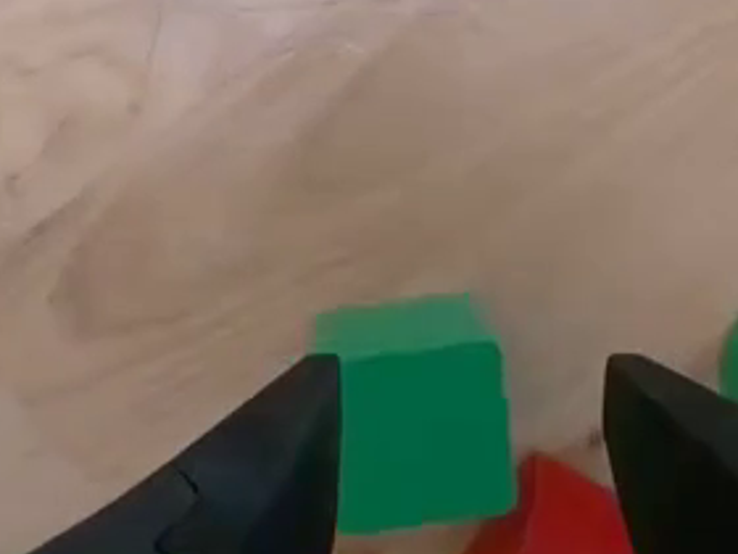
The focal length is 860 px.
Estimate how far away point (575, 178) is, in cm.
15.7
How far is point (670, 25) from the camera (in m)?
0.154
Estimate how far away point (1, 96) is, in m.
0.145
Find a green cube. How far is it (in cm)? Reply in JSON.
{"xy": [423, 436], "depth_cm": 13.2}
